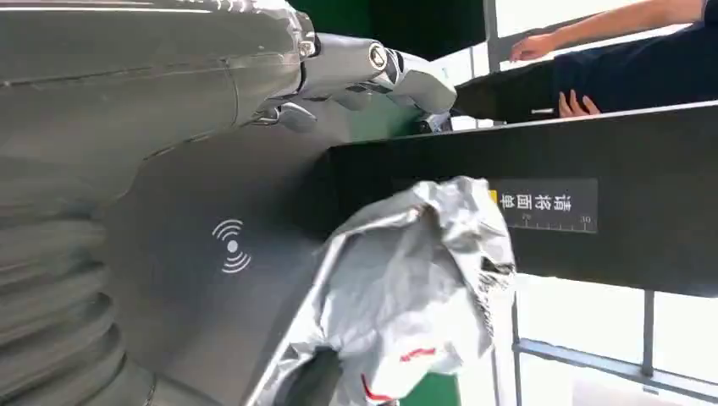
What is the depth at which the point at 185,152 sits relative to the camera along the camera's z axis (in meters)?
0.24

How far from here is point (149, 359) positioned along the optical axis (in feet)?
0.71

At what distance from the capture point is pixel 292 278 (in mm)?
295

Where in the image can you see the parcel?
[407,288]
